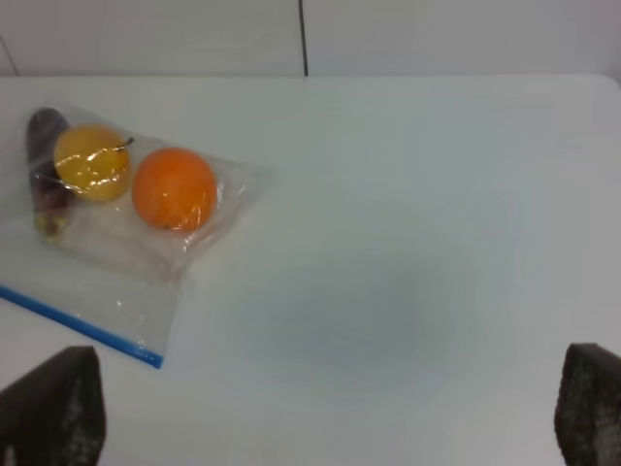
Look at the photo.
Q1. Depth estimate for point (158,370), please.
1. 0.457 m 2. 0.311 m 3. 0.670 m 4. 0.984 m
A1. 1

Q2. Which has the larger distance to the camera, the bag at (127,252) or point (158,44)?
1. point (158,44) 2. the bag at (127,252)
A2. 1

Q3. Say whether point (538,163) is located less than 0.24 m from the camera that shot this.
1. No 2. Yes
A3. 1

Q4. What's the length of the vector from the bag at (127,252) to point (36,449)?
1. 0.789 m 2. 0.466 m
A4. 2

